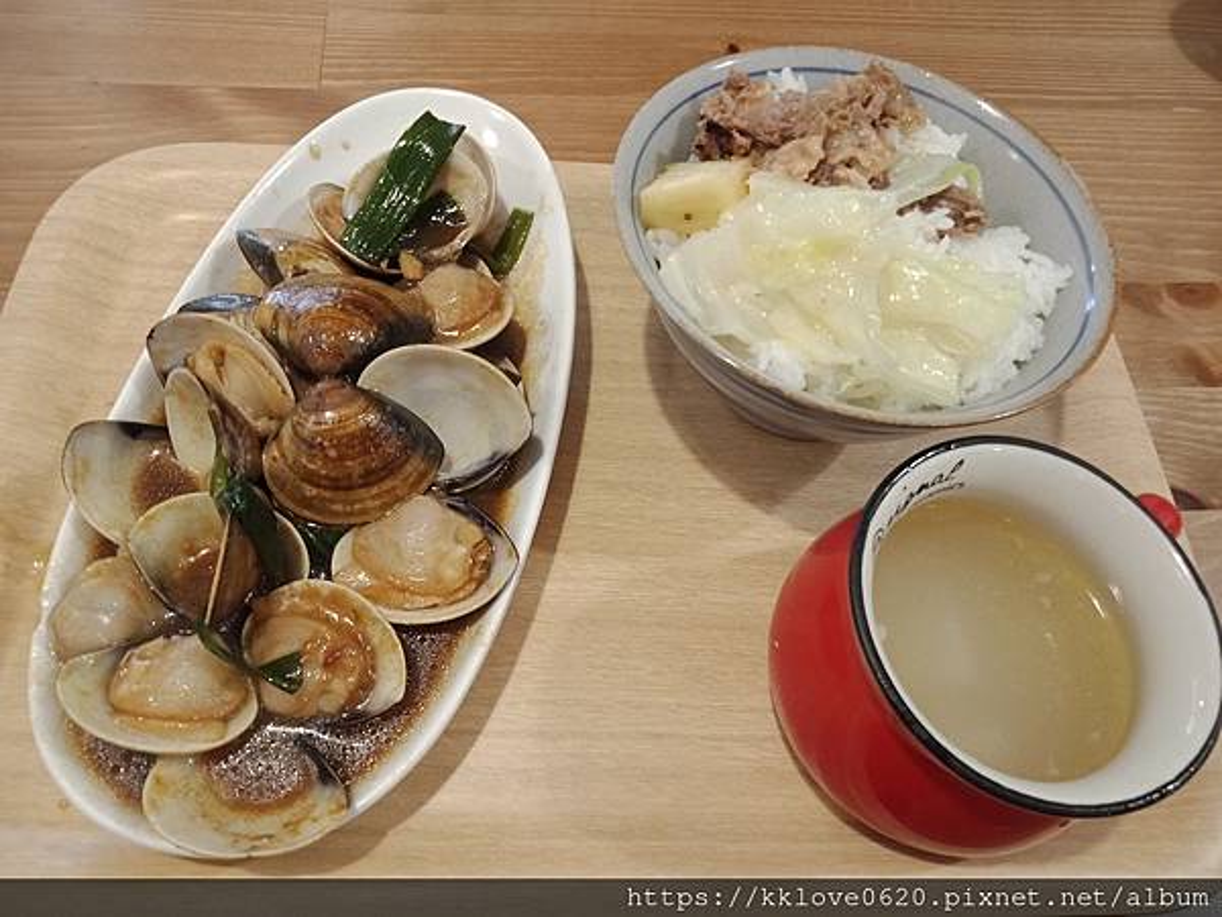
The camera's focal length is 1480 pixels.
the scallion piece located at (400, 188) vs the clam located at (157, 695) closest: clam
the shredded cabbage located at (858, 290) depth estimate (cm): 39.9
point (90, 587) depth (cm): 37.0
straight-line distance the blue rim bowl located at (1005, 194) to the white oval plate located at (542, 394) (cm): 14.9
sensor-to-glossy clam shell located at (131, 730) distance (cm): 35.4
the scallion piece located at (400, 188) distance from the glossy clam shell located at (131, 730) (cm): 17.9
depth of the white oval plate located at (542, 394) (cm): 41.6
